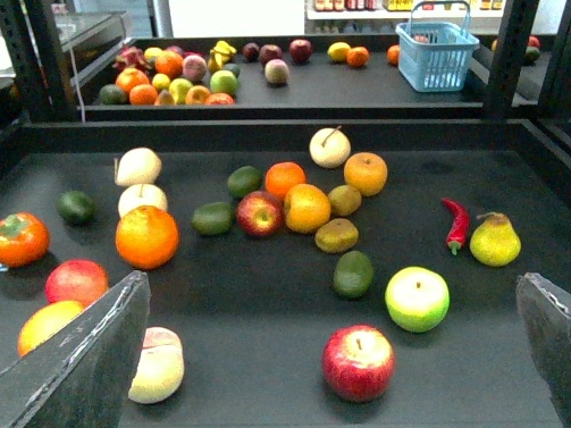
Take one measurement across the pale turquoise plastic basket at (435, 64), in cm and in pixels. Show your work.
Actual size ~ 26.7 cm
Edge pixels: (399, 48), (477, 45)
Apparent size = sqrt((477 - 399)**2 + (48 - 45)**2) = 78 px
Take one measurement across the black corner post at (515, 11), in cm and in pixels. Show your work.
Actual size ~ 6.4 cm
Edge pixels: (505, 9), (534, 16)
Apparent size = sqrt((534 - 505)**2 + (16 - 9)**2) = 30 px
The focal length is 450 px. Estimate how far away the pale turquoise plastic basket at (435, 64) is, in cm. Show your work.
Depth = focal length * actual size / apparent size = 450 * 26.7 / 78 = 154.0 cm
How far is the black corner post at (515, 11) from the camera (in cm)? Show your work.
Depth = focal length * actual size / apparent size = 450 * 6.4 / 30 = 96.0 cm
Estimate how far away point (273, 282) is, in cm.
69.0
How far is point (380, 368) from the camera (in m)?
0.492
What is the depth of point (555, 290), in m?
0.089
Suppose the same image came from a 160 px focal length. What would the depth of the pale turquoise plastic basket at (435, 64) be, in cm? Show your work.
Depth = focal length * actual size / apparent size = 160 * 26.7 / 78 = 54.8 cm
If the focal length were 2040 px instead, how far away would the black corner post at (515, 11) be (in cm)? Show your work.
Depth = focal length * actual size / apparent size = 2040 * 6.4 / 30 = 435.2 cm
